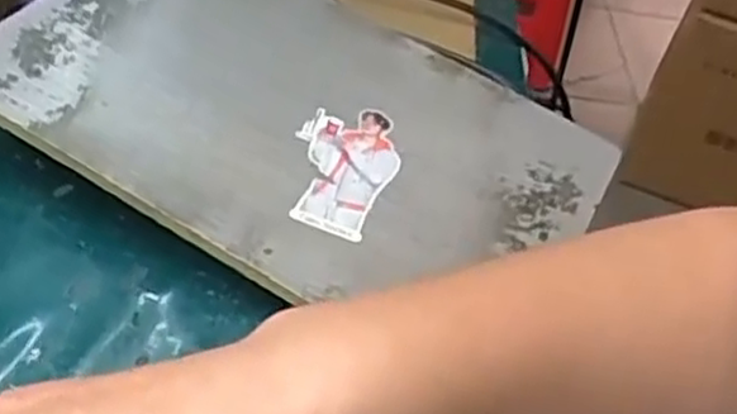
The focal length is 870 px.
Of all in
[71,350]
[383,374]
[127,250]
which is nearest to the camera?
[383,374]

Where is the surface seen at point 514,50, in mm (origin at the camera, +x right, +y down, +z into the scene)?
(92, -100, 565)

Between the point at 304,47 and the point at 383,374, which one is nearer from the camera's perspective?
the point at 383,374

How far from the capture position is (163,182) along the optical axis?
0.386 metres

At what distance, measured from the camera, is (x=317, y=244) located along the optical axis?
1.273ft

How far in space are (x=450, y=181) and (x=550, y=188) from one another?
0.053m

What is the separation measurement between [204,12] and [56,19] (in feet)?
0.261

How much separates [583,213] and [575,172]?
2.7cm

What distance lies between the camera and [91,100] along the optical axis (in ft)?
1.343

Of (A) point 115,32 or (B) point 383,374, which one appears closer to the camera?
(B) point 383,374

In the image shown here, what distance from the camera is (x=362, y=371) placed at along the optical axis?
243 millimetres

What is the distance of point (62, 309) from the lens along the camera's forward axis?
1.201 feet

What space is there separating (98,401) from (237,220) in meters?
0.163

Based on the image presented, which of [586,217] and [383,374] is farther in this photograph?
[586,217]

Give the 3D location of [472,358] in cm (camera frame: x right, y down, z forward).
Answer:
(3.1, 4.6, 26.8)

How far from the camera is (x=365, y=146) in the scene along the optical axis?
1.433ft

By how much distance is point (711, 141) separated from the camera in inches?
62.49

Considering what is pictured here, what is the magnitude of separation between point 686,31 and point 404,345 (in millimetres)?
1383

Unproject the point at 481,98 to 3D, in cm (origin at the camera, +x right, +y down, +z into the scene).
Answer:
(6.2, -6.0, 48.7)

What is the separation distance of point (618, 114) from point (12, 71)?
1.698 metres

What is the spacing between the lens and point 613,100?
194.7 centimetres

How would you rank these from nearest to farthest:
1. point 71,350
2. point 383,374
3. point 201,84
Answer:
point 383,374 < point 71,350 < point 201,84

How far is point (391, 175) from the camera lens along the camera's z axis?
426mm
